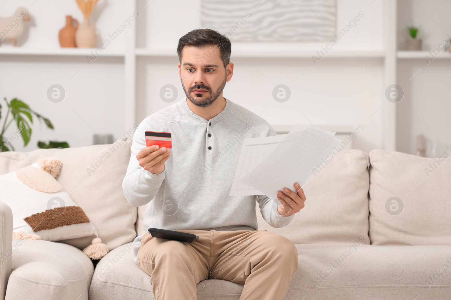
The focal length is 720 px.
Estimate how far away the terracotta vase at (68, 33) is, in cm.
548.8
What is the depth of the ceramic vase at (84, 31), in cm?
548.4
